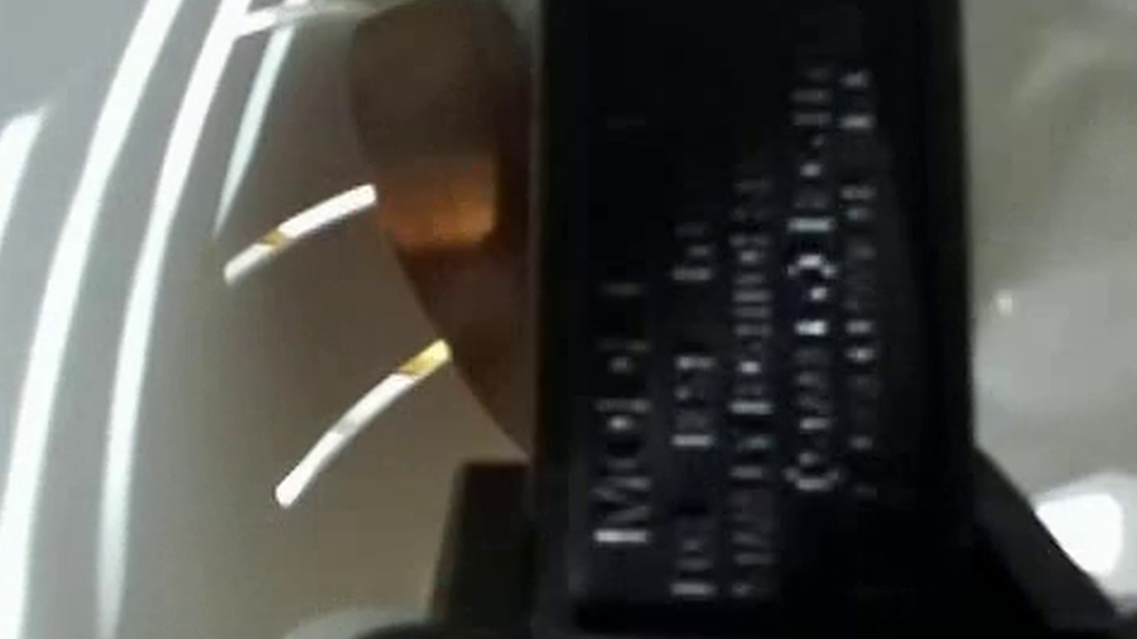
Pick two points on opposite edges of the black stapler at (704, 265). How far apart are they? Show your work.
True size ≈ 3.5 cm
Edge pixels: (538, 267), (964, 263)
Apparent size = √((964 − 538)² + (267 − 263)²) = 426 px
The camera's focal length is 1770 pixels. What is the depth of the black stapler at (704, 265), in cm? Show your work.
Depth = focal length × true size ÷ apparent size = 1770 × 3.5 ÷ 426 = 14.5 cm
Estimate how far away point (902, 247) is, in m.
0.15
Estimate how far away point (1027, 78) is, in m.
0.18
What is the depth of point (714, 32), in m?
0.15
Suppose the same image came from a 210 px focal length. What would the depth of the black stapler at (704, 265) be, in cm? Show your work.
Depth = focal length × true size ÷ apparent size = 210 × 3.5 ÷ 426 = 1.7 cm
